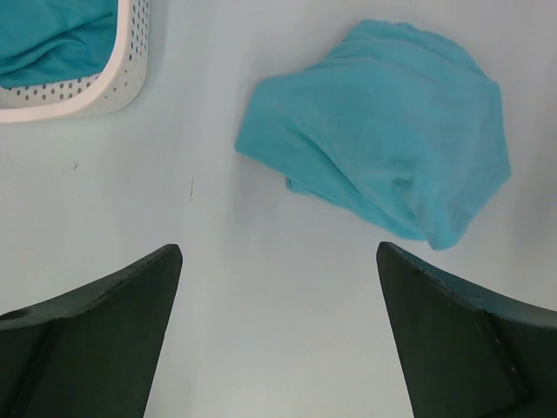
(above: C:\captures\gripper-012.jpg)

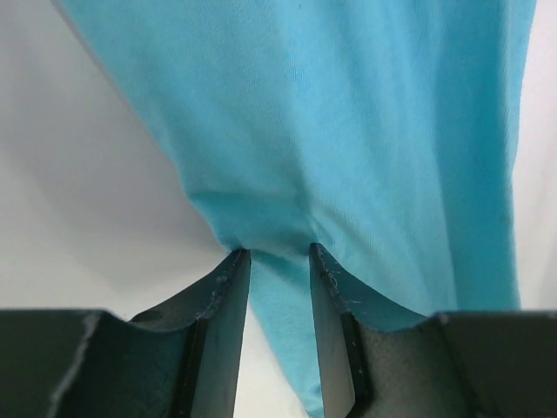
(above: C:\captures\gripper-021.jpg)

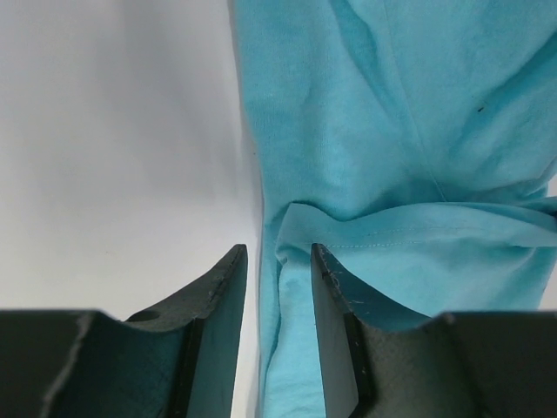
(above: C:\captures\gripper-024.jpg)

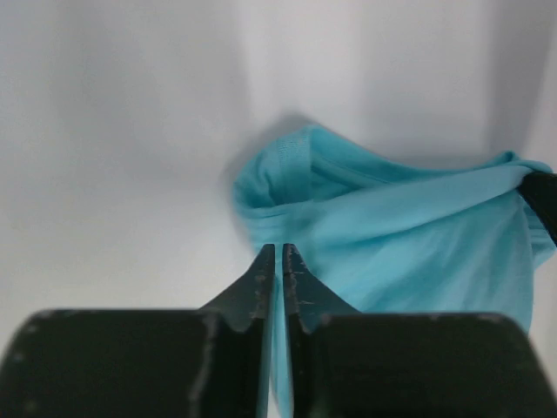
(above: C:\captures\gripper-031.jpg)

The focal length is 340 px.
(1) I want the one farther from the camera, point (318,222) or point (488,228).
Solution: Point (488,228).
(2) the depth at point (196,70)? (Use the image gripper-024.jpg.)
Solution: 5.6 in.
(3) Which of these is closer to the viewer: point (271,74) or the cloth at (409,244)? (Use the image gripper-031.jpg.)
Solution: Point (271,74).
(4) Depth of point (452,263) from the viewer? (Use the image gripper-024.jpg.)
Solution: 7.1 in.
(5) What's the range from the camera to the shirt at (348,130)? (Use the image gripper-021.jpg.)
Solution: 5.3 in.
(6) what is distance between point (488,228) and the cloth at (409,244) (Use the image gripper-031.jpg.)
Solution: 2.6 in.
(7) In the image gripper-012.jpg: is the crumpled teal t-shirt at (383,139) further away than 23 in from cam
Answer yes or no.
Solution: No.
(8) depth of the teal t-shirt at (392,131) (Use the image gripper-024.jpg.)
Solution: 6.3 in.
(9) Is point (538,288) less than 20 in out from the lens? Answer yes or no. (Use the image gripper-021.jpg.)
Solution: Yes.
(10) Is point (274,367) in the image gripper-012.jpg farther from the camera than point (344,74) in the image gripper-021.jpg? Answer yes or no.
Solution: Yes.
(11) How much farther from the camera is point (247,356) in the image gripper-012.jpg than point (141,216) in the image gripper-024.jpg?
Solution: 7.9 in.
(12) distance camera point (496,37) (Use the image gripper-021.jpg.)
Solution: 5.4 in.
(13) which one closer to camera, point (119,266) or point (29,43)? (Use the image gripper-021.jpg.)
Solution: Point (29,43).
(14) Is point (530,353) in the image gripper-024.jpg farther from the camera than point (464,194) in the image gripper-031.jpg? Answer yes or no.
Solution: No.
